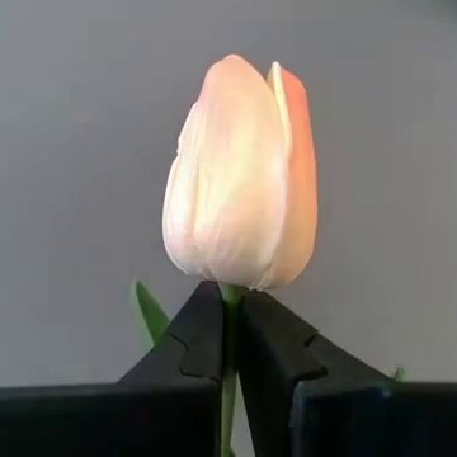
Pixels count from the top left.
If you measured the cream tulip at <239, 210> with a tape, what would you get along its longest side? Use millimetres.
Best guess, 45 millimetres.
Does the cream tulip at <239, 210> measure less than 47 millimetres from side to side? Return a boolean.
True
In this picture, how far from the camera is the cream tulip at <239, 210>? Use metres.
Roughly 0.085 metres.
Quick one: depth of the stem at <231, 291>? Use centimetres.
I'd say 9.5 centimetres.
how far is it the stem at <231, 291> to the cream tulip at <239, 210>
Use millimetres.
Close to 21 millimetres.
